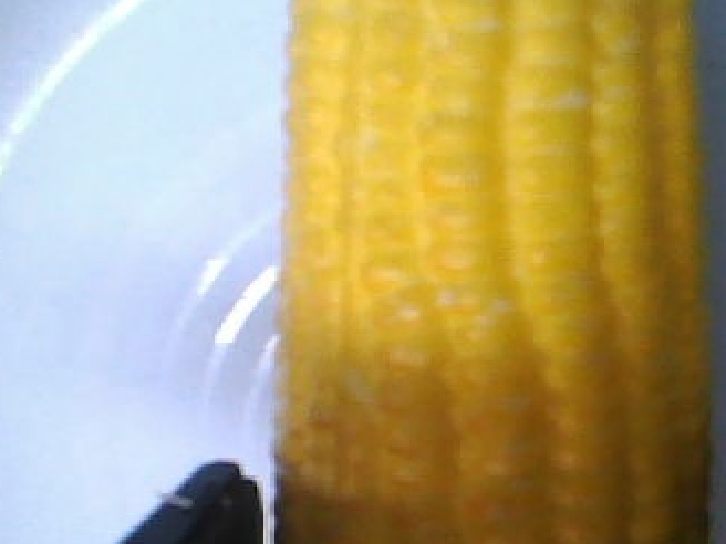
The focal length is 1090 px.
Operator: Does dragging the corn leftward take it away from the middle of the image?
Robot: no
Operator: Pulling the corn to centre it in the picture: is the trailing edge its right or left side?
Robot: right
